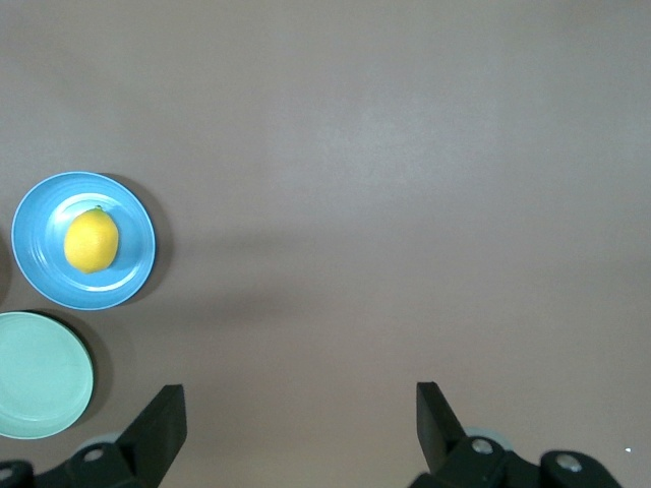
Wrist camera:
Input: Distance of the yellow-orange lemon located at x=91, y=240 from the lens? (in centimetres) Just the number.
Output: 51.2
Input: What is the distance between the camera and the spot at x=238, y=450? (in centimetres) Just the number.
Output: 62.0
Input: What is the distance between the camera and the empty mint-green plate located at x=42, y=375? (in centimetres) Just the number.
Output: 59.0
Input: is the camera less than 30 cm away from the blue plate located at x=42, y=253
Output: no
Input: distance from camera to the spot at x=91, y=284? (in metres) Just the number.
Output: 0.572
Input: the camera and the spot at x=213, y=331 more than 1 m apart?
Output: no
